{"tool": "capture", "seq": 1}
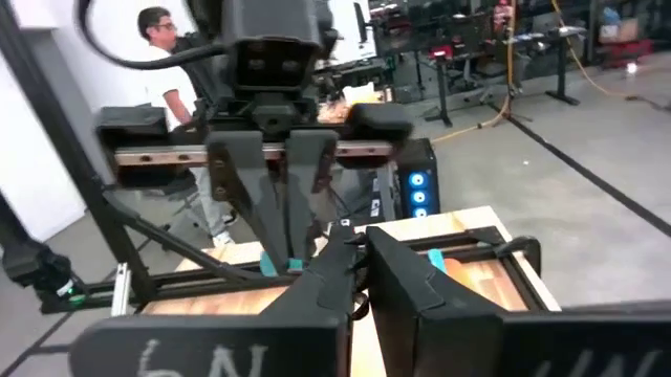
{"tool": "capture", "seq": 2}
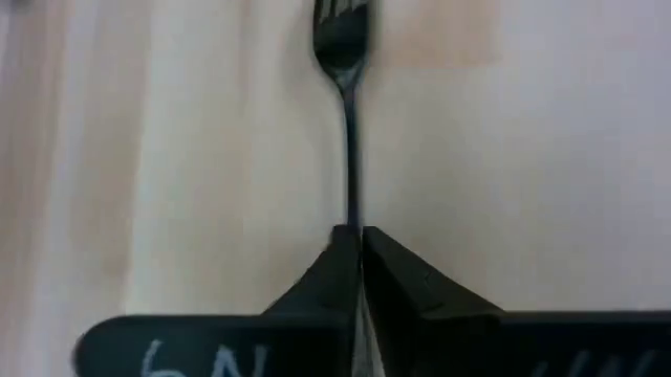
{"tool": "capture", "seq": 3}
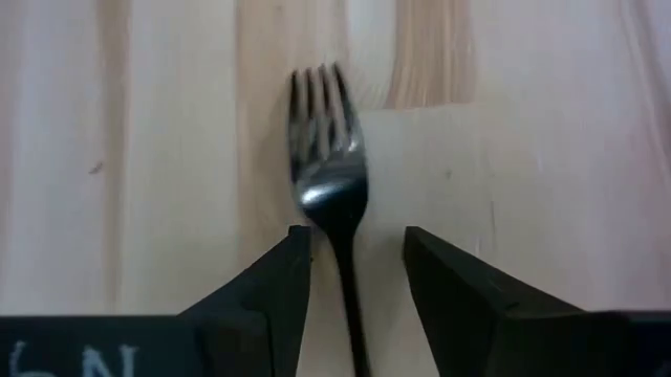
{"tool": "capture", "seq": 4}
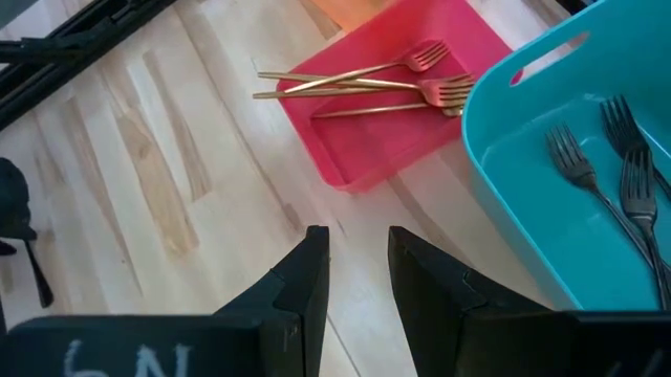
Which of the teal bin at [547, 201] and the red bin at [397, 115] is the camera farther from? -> The red bin is the farther one.
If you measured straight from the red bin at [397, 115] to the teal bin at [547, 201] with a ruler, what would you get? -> 16 cm
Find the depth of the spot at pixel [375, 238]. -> Somewhere near 33 cm.
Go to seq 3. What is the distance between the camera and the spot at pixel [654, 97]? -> 10 cm.
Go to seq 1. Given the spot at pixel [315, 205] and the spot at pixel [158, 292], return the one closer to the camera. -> The spot at pixel [315, 205], it seems.
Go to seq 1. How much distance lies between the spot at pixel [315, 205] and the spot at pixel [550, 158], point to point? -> Around 313 cm.
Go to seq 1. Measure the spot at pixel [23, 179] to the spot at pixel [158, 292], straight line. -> The distance is about 371 cm.
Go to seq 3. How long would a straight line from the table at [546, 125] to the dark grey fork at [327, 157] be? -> Around 7 cm, point to point.
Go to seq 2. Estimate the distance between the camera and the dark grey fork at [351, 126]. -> The dark grey fork at [351, 126] sits about 12 cm away.
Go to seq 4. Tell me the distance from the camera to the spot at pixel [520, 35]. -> Approximately 34 cm.
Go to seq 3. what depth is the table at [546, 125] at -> Looks like 11 cm.
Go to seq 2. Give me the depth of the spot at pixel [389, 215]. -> The camera is 11 cm from the spot at pixel [389, 215].
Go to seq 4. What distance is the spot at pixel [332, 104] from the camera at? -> The camera is 37 cm from the spot at pixel [332, 104].
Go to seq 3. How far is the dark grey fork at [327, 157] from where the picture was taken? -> I'd estimate 11 cm.
